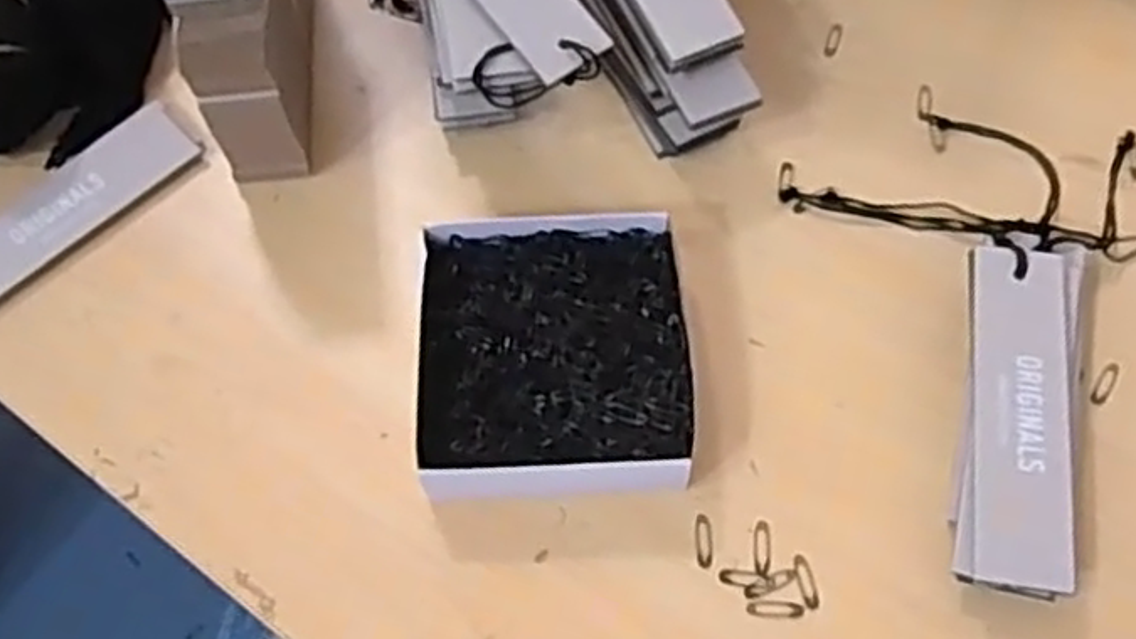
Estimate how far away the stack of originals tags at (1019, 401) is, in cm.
38.3
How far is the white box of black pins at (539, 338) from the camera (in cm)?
39.9
